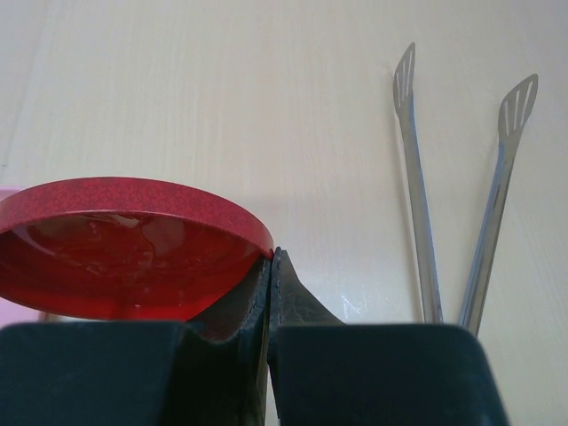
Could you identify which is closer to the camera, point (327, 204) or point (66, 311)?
point (66, 311)

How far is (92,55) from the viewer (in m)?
0.300

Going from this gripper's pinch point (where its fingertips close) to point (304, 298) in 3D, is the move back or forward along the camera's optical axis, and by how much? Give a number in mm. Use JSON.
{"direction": "back", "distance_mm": 55}

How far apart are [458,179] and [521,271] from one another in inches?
3.42

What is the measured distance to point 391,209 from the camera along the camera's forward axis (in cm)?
27.9

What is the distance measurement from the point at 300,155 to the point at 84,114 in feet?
0.574

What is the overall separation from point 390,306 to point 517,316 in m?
0.098

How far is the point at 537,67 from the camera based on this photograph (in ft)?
1.194

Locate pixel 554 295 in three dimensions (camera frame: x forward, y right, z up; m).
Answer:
(0.267, 0.207, -0.062)

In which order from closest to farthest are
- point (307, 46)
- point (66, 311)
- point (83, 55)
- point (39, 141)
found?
1. point (66, 311)
2. point (39, 141)
3. point (83, 55)
4. point (307, 46)

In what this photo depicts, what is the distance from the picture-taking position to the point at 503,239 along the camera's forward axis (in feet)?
0.920

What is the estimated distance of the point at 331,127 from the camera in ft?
0.991

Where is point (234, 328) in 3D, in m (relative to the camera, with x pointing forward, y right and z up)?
(0.073, -0.011, -0.024)

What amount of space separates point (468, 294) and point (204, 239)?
7.91 inches

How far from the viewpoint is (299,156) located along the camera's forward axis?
0.287m

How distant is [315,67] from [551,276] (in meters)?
0.266

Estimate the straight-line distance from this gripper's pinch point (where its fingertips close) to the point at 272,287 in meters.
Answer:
0.045

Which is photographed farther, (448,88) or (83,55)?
(448,88)

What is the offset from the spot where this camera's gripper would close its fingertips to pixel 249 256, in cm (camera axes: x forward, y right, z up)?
(0.2, -1.0, 0.1)

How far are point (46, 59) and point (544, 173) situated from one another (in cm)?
44.4

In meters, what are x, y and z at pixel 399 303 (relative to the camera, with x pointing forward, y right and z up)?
(0.251, 0.082, -0.063)

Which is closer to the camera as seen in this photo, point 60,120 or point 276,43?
point 60,120

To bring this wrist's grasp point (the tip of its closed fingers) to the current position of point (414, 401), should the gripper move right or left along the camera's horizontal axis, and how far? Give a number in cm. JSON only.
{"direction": "right", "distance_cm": 1.6}

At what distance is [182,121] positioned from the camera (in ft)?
0.937

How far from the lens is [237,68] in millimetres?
313

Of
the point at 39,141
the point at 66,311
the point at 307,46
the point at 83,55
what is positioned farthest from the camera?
the point at 307,46

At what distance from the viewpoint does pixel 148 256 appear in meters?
0.156
